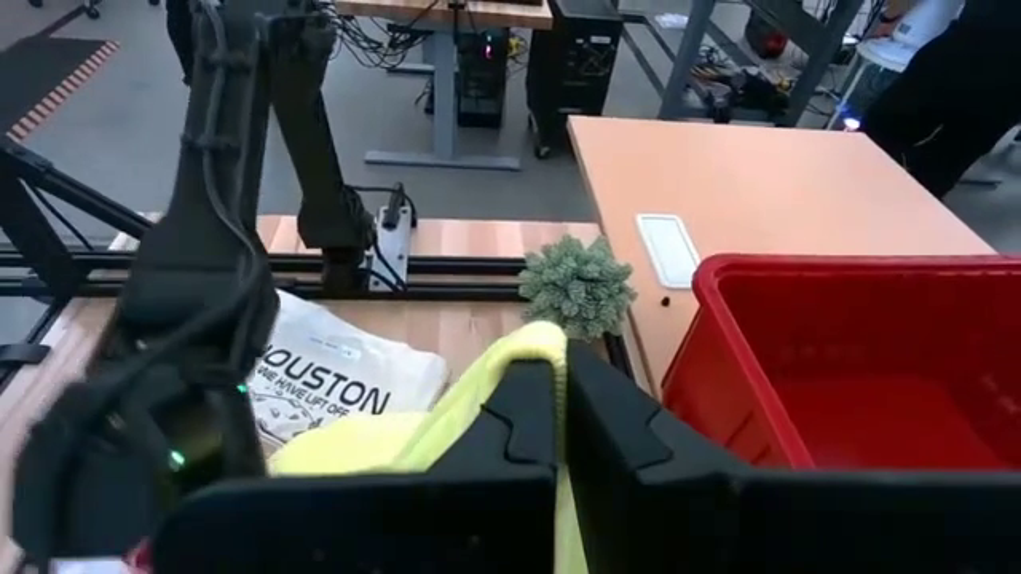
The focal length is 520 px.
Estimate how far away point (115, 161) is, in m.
2.14
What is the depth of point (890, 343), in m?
0.63
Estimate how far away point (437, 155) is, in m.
2.35
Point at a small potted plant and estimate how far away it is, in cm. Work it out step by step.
Pixel: (576, 289)
Edges: (520, 285), (633, 291)
Apparent size = √((633 − 520)² + (291 − 285)²) = 113 px
Actual size ≈ 14.1 cm
Depth = focal length × actual size ÷ apparent size = 520 × 14.1 ÷ 113 = 64.9 cm
